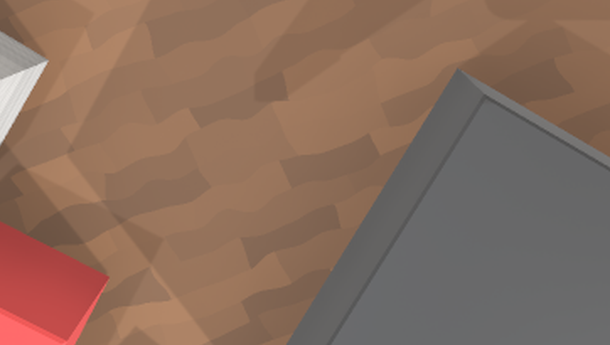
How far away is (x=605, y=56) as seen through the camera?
9.82 inches

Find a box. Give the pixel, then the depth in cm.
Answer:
(508, 327), 22.1 cm

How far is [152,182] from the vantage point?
0.262 m

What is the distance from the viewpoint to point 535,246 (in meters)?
0.215

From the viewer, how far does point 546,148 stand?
0.209 m

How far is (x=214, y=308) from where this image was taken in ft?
0.891
